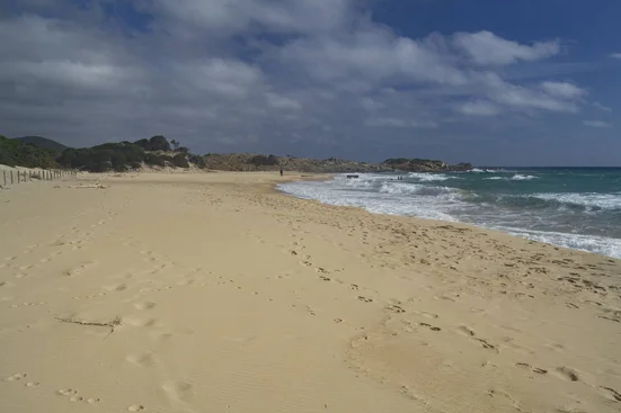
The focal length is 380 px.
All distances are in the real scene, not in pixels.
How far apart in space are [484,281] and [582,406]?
11.5 ft

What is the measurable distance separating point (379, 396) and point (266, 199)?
1699cm

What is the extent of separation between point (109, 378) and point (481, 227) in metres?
11.8

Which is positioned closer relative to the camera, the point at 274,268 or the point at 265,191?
the point at 274,268

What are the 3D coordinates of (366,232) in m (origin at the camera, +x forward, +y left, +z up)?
(10.63, -1.58, -0.73)

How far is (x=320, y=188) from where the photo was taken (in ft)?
109

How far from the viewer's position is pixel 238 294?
5.21 meters

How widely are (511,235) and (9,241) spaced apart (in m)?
12.1

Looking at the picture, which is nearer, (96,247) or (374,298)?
(374,298)

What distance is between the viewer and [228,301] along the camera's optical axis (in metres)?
4.94

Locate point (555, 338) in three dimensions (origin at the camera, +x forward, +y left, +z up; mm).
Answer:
(4527, -2938, -1585)

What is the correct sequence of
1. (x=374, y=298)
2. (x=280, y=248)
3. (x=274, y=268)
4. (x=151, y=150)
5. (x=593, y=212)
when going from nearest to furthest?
(x=374, y=298) < (x=274, y=268) < (x=280, y=248) < (x=593, y=212) < (x=151, y=150)

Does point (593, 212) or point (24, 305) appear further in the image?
point (593, 212)

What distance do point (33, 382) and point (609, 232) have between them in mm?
14200

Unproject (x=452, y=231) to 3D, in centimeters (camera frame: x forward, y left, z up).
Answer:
(1135, -425, -75)

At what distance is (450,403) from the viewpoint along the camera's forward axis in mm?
3076

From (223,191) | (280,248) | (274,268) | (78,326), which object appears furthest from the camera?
(223,191)

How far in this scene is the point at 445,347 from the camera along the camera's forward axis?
4117mm

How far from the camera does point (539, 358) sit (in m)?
3.98

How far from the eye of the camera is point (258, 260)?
6949 millimetres

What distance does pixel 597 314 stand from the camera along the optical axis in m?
5.29

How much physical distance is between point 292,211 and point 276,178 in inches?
1433

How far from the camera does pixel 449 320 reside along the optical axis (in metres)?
4.88
